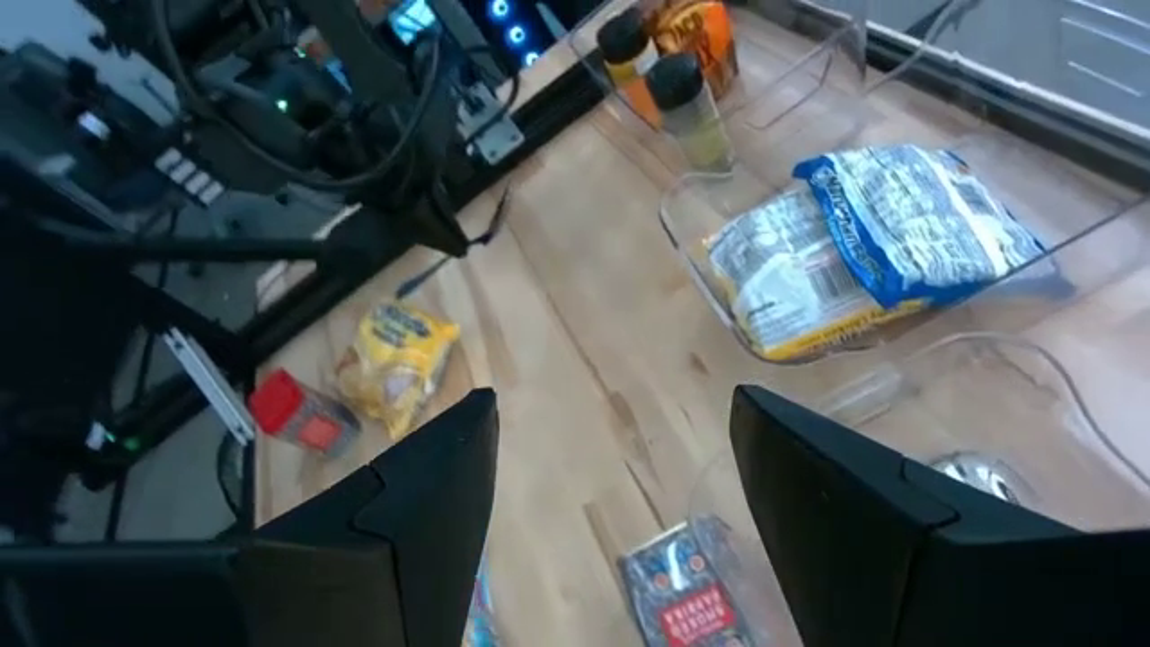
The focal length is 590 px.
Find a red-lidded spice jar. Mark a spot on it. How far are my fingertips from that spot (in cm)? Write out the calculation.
Where the fingertips would meet: pixel (628, 420), depth ≈ 10.9 cm
Red-lidded spice jar: pixel (300, 416), depth ≈ 52.4 cm
Forward = object depth − fingertip depth = 52.4 − 10.9 = 41.5 cm
Right of the fingertips ≈ -25.3 cm
Down from the fingertips ≈ 6.8 cm
Total distance = √(forward² + right² + down²) = √(41.5² + (-25.3)² + 6.8²) = 49.1 cm
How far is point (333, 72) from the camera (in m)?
0.398
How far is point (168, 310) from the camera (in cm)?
64.0
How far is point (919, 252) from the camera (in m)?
0.327
